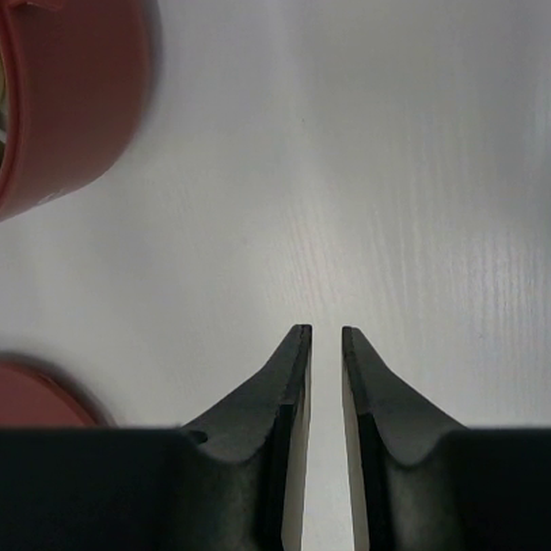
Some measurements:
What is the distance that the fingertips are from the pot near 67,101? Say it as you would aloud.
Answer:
thirteen centimetres
